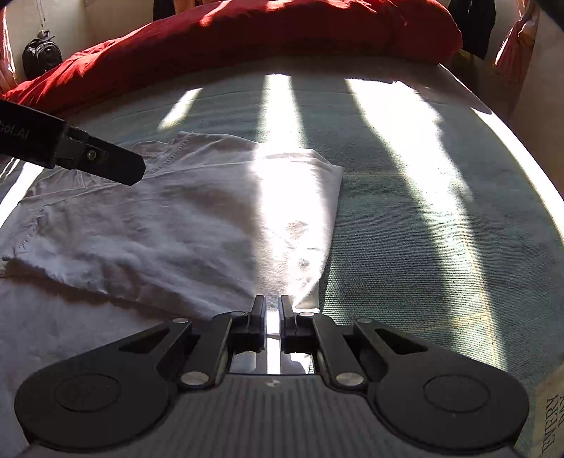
Estimate the camera's range to the spot at (158, 163). Tell me briefly.
I'd estimate 27.0 cm.
depth from camera for the red duvet near (247, 39)
Tell me briefly.
That's 43.6 cm.
What's the camera's distance to the spot at (441, 99)? Tell me briefly.
Close to 34.6 cm.
Out of the spot at (92, 231) and the spot at (213, 332), which one is the farther away? Tell me briefly.
My answer is the spot at (92, 231).
Tell me the distance from the viewpoint to the spot at (197, 179). Tell me briefly.
Roughly 23.3 cm from the viewpoint.
Is the spot at (68, 178) farther from the camera than the spot at (201, 43), or is it the other way around? Tell me briefly.
I think the spot at (201, 43).
Find the distance between the spot at (68, 178) and the red duvet near (247, 39). Tell me briefly.
It's about 44.1 cm.
